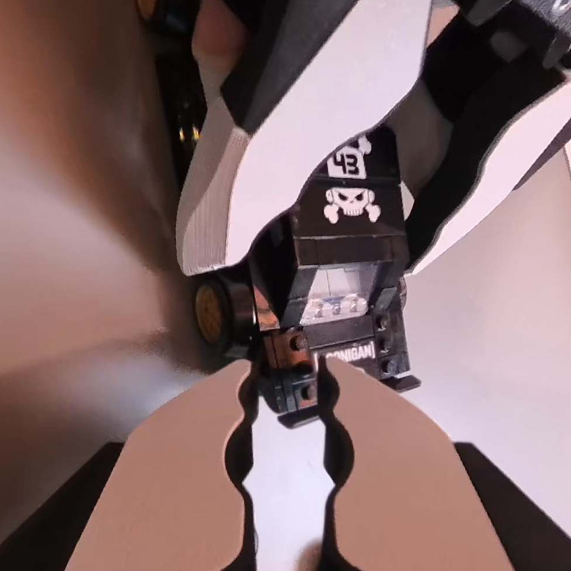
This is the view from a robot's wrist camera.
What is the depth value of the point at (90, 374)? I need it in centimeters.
Approximately 14 cm.
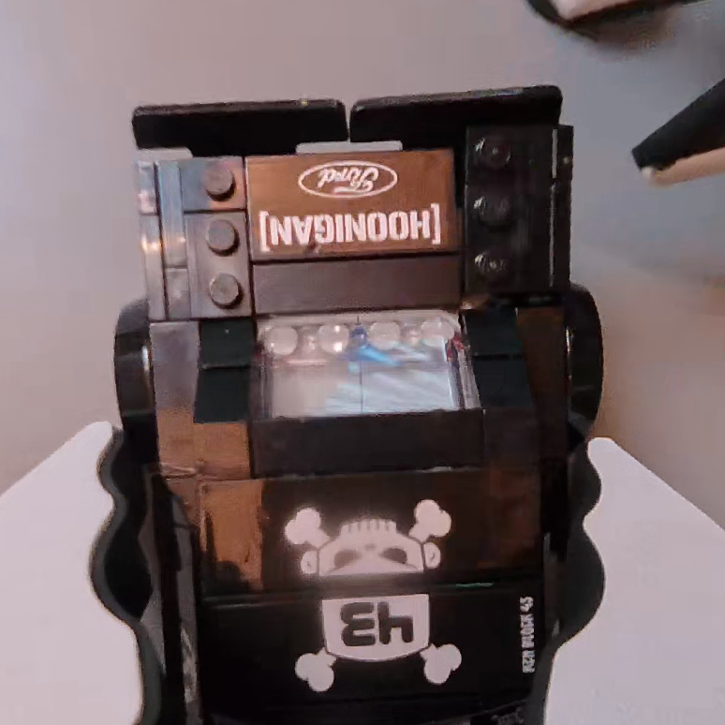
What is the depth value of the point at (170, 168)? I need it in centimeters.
Approximately 12 cm.
